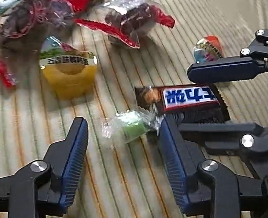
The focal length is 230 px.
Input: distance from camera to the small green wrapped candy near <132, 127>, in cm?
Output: approximately 13.6 cm
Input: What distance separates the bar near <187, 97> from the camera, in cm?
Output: approximately 15.5 cm
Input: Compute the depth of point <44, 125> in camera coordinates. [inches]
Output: approximately 5.2 in
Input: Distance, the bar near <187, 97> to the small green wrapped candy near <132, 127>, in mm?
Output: approximately 46 mm
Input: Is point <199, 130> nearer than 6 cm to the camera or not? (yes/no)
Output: no
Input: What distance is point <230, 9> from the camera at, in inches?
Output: approximately 11.6 in
